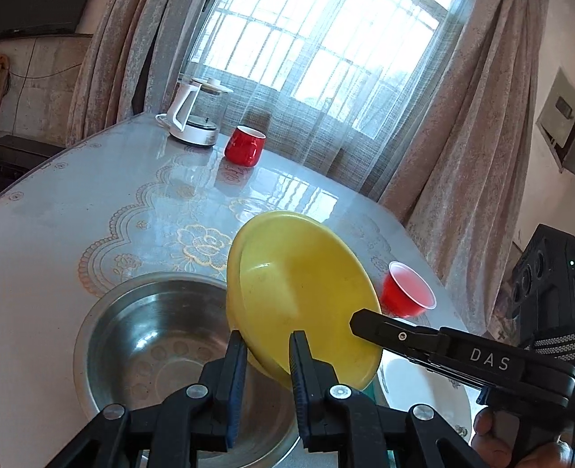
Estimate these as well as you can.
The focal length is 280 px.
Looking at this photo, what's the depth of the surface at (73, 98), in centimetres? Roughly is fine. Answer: Roughly 87cm from the viewpoint.
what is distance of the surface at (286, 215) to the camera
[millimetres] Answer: Roughly 181mm.
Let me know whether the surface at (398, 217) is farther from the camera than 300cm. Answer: no
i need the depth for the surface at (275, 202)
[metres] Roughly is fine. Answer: Depth: 0.58m.
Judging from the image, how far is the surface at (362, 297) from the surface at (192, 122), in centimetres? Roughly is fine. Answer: My estimate is 62cm.
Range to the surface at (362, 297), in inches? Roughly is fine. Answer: 7in.
